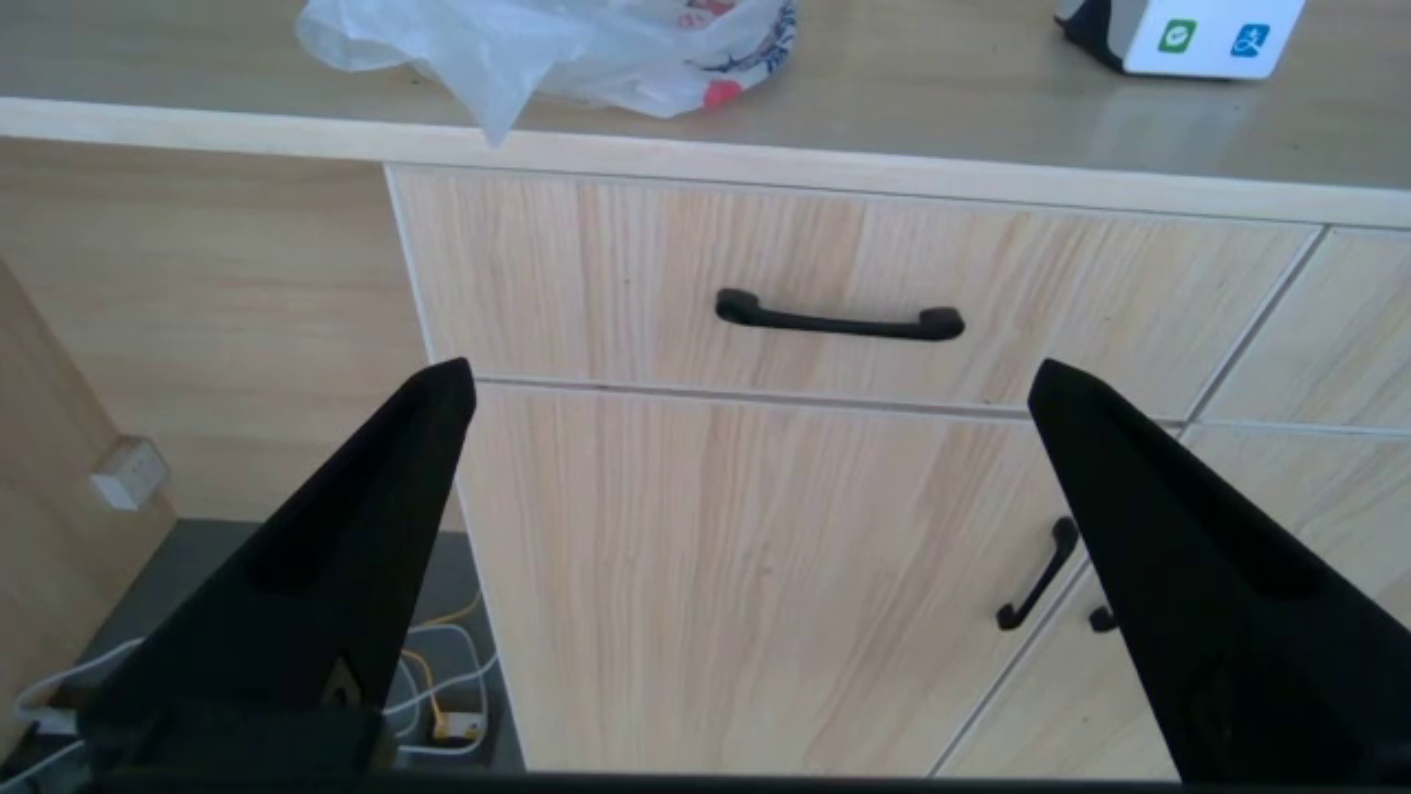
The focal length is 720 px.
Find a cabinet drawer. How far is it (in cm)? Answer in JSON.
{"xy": [576, 267], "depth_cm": 37.2}
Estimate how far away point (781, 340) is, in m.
0.396
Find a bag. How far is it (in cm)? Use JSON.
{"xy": [664, 58], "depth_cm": 30.8}
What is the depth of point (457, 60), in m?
0.273
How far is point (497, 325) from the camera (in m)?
0.399
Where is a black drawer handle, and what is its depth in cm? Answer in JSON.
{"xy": [938, 327], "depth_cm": 36.8}
